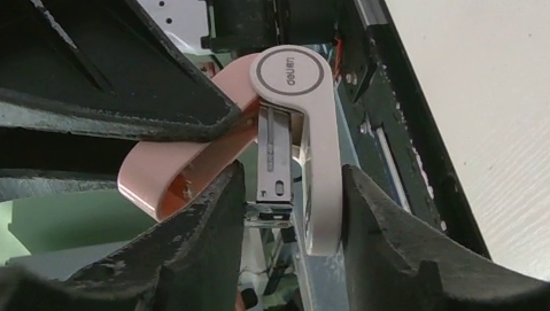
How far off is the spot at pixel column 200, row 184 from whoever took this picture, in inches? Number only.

5.6

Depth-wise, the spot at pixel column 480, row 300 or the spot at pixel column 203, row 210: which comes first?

spot at pixel column 480, row 300

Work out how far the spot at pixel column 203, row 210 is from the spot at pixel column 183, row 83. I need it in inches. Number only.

2.0

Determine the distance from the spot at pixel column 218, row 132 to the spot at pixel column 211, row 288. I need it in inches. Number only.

2.0

